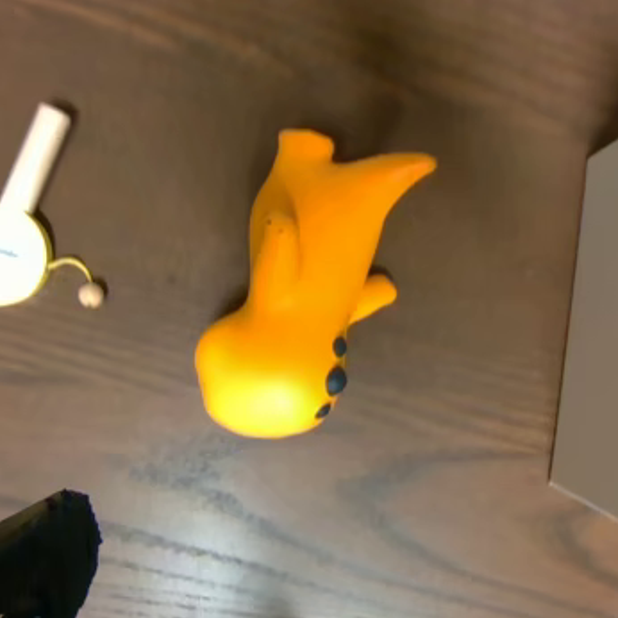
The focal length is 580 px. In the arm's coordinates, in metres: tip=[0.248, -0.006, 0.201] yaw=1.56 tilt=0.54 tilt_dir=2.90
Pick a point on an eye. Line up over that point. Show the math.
Eye: at (334, 379)
Going straight down, the gripper lands at: (309, 419)
Offset right in the picture ≈ 0.011 m
Offset up in the picture ≈ 0.017 m
Picture right, in the arm's axes = (cos(yaw), sin(yaw)) = (cos(1.56), sin(1.56)) = (0.011, 1.000)
Picture up, in the arm's axes = (-sin(yaw), cos(yaw)) = (-1.000, 0.011)
Move = offset right × picture right + offset up × picture up = 0.011 × (0.011, 1.000) + 0.017 × (-1.000, 0.011) = (-0.017, 0.011) m
New position = tip + move = (0.248, -0.006) + (-0.017, 0.011) = (0.231, 0.005) m
Distance to move = √((-0.017)² + 0.011²) = 0.02025 m
Lined up already (within 0.02 m)? 0.02025 ≥ 0.02, so no
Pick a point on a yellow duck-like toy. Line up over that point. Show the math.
Yellow duck-like toy: at (272, 350)
Going straight down, the gripper lands at: (309, 419)
Offset right in the picture ≈ -0.016 m
Offset up in the picture ≈ 0.029 m
Picture right, in the arm's axes = (cos(yaw), sin(yaw)) = (cos(1.56), sin(1.56)) = (0.011, 1.000)
Picture up, in the arm's axes = (-sin(yaw), cos(yaw)) = (-1.000, 0.011)
Move = offset right × picture right + offset up × picture up = -0.016 × (0.011, 1.000) + 0.029 × (-1.000, 0.011) = (-0.029, -0.016) m
New position = tip + move = (0.248, -0.006) + (-0.029, -0.016) = (0.219, -0.022) m
Distance to move = √((-0.029)² + (-0.016)²) = 0.033 m
Lined up already (within 0.02 m)? 0.033 ≥ 0.02, so no
